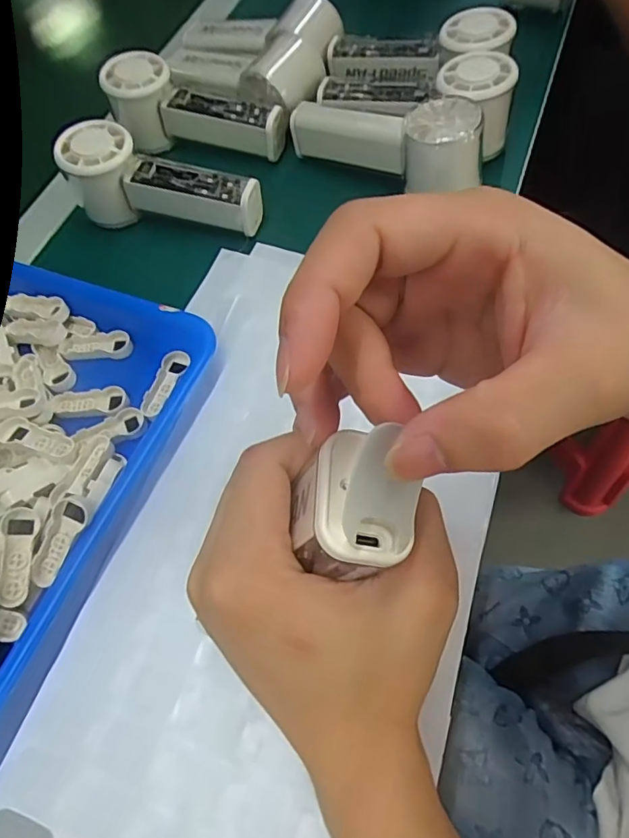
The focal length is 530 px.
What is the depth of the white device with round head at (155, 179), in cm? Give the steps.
Endpoints: (52, 151), (255, 234)
Actual size ~ 16.9 cm
Size in pixels = sqrt((255 - 52)**2 + (234 - 151)**2) = 219 px
Depth = focal length * actual size / size in pixels = 530 * 16.9 / 219 = 40.9 cm
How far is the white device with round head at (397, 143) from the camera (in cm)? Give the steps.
Endpoints: (294, 148), (483, 141)
Actual size ~ 14.6 cm
Size in pixels = sqrt((483 - 294)**2 + (148 - 141)**2) = 189 px
Depth = focal length * actual size / size in pixels = 530 * 14.6 / 189 = 40.9 cm
